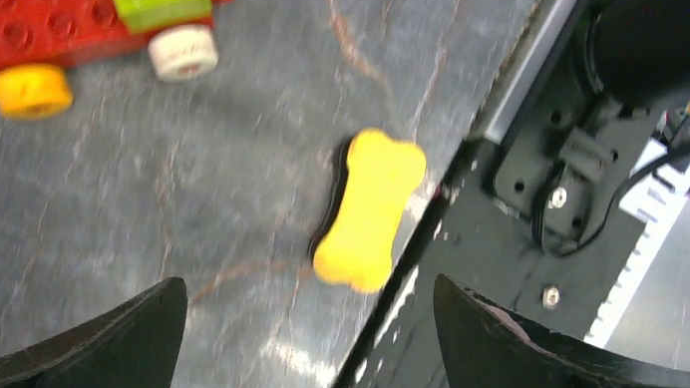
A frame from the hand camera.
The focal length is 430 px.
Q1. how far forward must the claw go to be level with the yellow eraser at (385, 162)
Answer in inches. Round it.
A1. 3 in

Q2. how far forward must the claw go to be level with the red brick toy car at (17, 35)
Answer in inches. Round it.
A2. 3 in

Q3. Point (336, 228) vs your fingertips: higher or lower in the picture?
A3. Higher

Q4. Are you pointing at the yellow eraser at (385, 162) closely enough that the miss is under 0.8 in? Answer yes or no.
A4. No

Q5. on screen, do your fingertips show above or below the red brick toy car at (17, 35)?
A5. Below

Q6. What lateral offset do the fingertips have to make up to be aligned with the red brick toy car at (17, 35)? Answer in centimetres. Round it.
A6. 11 cm to the left

